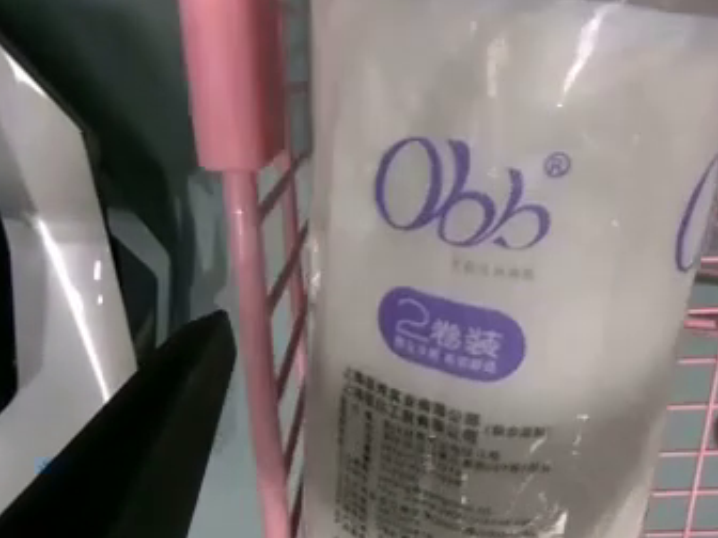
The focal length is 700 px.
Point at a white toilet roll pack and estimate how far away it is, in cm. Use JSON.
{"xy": [479, 319], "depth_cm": 10.9}
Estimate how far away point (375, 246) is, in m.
0.112
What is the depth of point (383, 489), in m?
0.127
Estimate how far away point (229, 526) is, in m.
1.001
